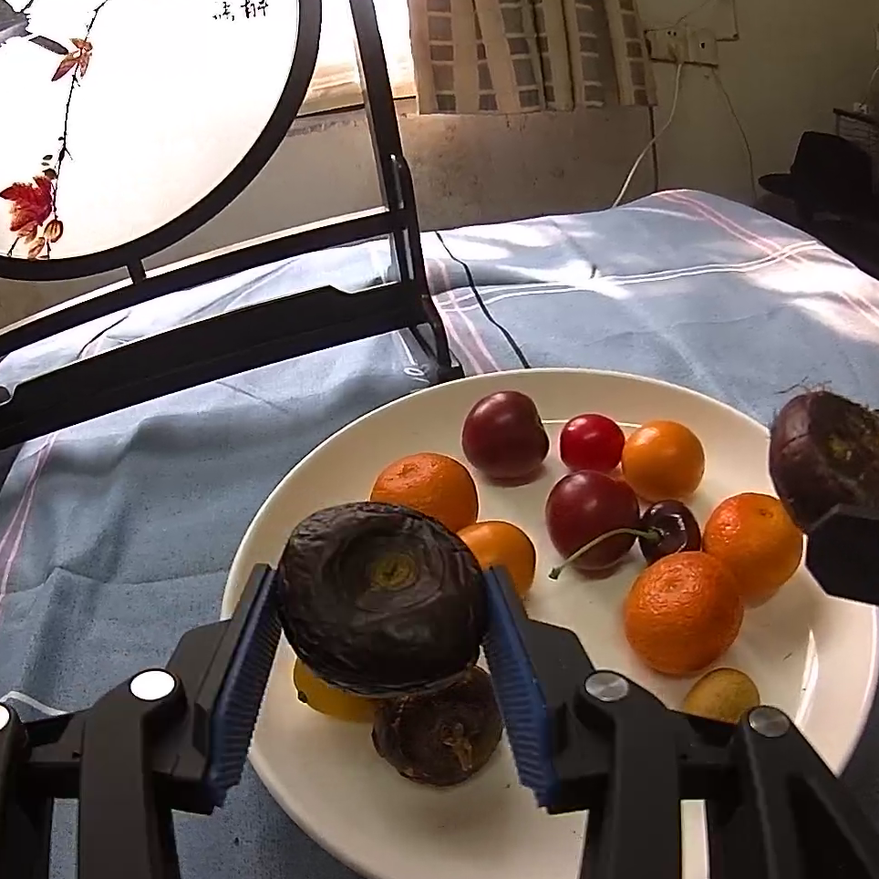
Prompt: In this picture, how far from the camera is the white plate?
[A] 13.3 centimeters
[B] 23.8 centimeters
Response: [A]

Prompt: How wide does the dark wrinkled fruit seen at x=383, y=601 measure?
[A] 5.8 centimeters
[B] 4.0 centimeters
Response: [B]

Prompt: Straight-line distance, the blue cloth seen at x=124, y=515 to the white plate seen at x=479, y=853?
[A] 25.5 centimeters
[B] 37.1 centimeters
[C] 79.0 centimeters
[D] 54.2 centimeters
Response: [A]

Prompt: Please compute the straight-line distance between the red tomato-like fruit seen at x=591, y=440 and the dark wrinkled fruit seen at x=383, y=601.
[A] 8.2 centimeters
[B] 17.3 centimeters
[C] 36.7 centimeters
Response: [B]

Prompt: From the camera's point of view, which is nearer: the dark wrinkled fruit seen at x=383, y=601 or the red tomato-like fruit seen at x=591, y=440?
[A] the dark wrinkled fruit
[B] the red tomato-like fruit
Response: [A]

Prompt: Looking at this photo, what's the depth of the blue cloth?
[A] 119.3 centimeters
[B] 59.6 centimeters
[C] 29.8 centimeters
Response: [C]

